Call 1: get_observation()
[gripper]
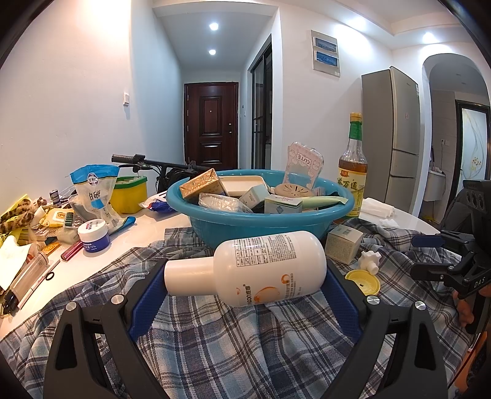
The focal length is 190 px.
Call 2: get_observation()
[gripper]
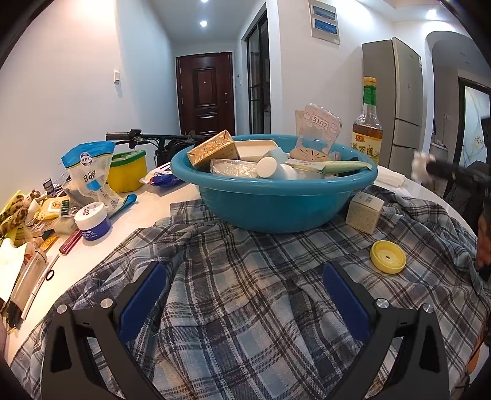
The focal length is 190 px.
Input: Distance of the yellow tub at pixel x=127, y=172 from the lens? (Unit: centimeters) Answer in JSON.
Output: {"value_cm": 39.7}
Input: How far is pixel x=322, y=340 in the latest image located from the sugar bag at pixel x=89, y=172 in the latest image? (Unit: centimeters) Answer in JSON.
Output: {"value_cm": 42.6}
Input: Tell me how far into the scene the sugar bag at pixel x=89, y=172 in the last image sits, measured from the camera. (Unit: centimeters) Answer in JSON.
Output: {"value_cm": 26.1}
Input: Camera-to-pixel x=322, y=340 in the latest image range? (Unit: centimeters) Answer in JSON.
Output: {"value_cm": 12.5}
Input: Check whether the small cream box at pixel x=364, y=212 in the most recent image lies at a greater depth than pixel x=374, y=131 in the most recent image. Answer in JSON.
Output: {"value": false}
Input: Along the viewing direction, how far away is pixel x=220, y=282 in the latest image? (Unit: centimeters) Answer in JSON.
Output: {"value_cm": 19.5}
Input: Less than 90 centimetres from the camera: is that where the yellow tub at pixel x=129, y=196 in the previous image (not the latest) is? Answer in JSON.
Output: {"value": true}
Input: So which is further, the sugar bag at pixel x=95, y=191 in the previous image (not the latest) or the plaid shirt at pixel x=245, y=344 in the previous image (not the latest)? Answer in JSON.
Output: {"value": "sugar bag"}
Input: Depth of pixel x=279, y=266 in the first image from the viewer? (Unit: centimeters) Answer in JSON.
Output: {"value_cm": 8.6}
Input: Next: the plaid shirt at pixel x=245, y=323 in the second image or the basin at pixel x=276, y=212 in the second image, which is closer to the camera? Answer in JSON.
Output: {"value": "plaid shirt"}
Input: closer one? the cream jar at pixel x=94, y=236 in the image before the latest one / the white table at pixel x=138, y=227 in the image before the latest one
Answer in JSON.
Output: {"value": "cream jar"}
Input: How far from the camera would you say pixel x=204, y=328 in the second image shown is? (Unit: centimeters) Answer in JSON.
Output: {"value_cm": 14.5}
